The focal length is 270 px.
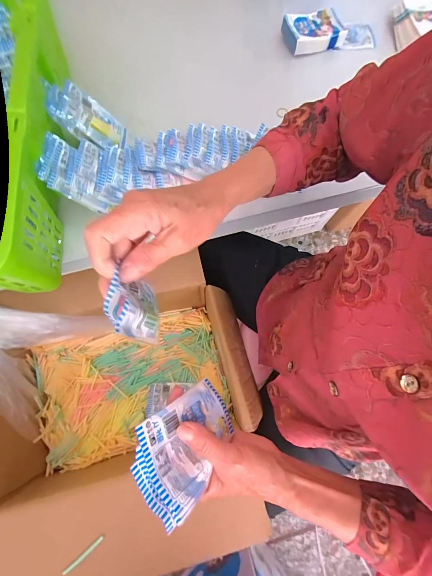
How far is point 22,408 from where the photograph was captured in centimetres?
48.8

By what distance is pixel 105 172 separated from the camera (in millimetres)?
380

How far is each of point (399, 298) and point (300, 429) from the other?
11.49 inches

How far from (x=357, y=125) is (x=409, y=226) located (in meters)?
0.124

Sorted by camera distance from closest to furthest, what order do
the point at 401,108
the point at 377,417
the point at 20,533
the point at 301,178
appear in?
the point at 401,108, the point at 377,417, the point at 301,178, the point at 20,533

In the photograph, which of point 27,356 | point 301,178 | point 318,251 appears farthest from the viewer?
point 318,251

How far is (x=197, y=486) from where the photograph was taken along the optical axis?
0.228 m

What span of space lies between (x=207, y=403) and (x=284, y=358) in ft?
0.538

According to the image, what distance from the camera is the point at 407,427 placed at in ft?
0.722

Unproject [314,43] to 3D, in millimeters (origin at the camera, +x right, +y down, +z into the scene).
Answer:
(195, -484, 540)

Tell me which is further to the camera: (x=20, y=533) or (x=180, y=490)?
(x=20, y=533)

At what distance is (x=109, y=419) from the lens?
57.9 centimetres

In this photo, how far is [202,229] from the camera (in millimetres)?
228

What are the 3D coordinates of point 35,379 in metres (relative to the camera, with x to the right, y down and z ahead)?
(-0.377, 0.190, 0.558)

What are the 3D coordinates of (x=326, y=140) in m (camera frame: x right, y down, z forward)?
(0.116, -0.156, 0.288)

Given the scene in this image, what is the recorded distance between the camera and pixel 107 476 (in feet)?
1.376

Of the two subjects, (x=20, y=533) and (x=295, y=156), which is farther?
(x=20, y=533)

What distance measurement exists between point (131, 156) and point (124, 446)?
21.32 inches

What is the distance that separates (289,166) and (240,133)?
18.3cm

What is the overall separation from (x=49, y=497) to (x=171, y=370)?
11.61 inches

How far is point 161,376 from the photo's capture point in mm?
620

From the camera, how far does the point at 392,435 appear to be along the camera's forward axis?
0.754 feet

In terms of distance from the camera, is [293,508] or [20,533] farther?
[20,533]
